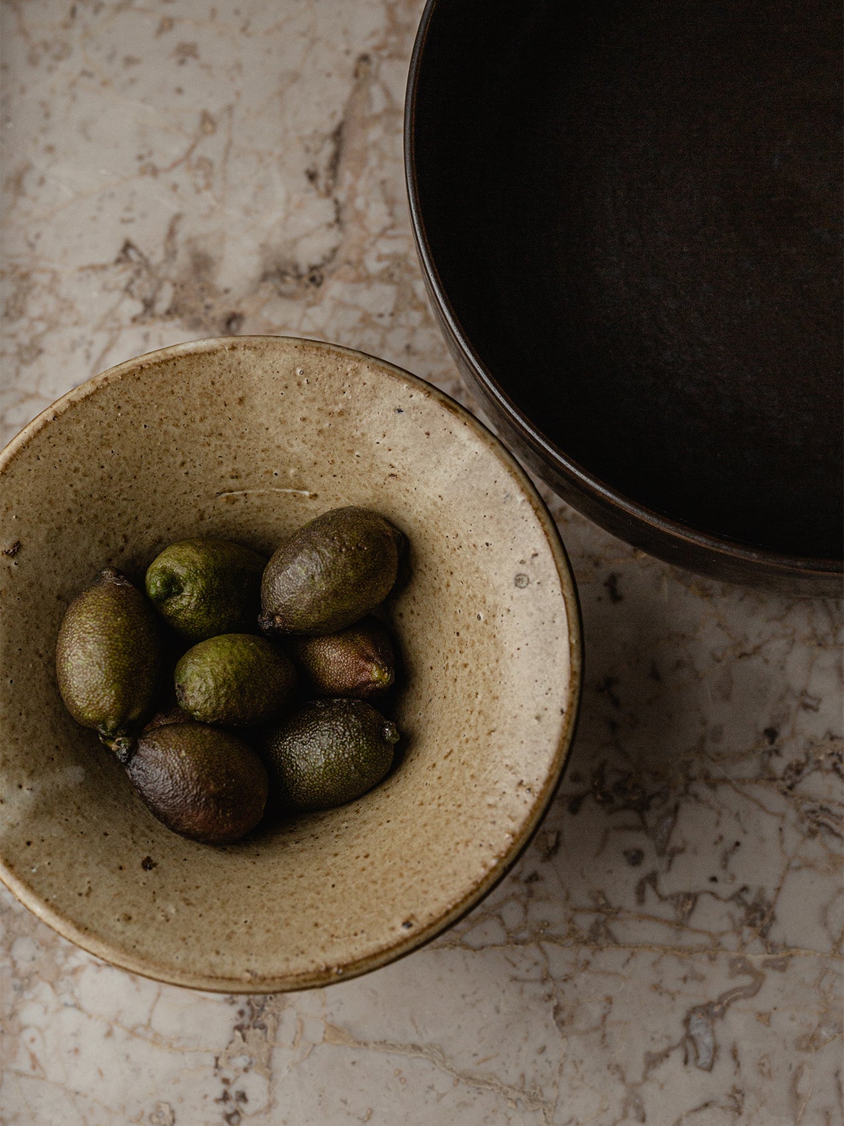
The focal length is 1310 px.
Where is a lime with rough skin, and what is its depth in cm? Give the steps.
Pixel: (108, 658)
Edge pixels: (108, 567), (108, 746)
Size in pixels = 746 − 567 = 179 px
Actual size ≈ 5.1 cm
Depth = focal length × actual size ÷ size in pixels = 1310 × 5.1 ÷ 179 = 37.3 cm
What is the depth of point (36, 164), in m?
0.501
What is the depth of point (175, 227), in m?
0.493
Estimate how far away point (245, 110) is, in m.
0.498
